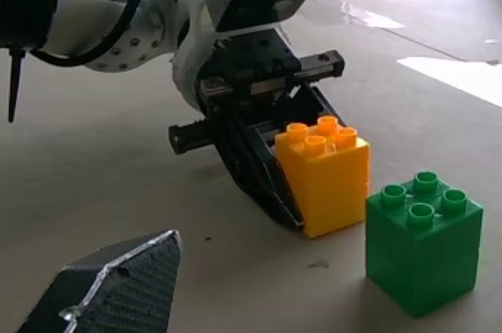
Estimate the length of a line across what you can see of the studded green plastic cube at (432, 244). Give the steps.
Real size ≈ 4.2 cm
Opposite edges: (366, 244), (479, 244)
Apparent size = 479 − 366 = 113 px
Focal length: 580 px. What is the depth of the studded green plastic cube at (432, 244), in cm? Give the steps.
Depth = focal length × real size ÷ apparent size = 580 × 4.2 ÷ 113 = 21.6 cm
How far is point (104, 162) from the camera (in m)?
0.33
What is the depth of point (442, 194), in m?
0.22
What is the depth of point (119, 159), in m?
0.33
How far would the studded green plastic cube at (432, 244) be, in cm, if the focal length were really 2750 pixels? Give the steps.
Depth = focal length × real size ÷ apparent size = 2750 × 4.2 ÷ 113 = 102.2 cm
